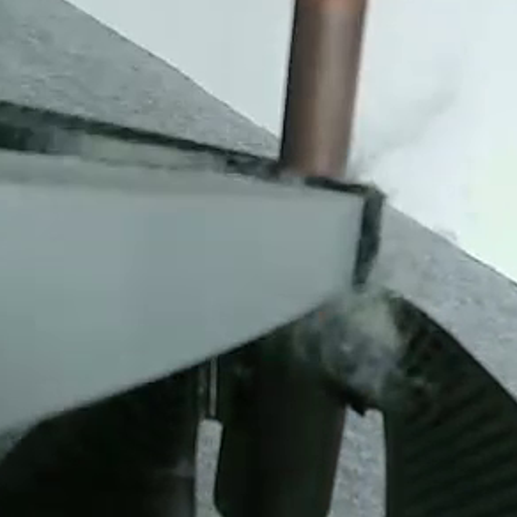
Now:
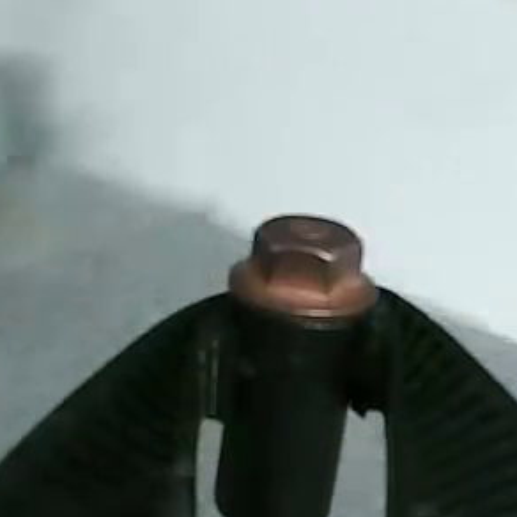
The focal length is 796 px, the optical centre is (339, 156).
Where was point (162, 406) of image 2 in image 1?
on the gripper
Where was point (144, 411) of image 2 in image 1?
on the gripper
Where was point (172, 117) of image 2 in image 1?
hidden
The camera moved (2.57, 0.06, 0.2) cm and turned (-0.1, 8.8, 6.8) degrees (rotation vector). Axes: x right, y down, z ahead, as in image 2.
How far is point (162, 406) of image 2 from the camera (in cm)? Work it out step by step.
Same point in image 1: it moves with the camera, so can't triangulate
Estimated depth: about 9.4 cm
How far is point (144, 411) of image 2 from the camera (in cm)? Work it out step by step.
Same point in image 1: it moves with the camera, so can't triangulate
Estimated depth: about 9.2 cm
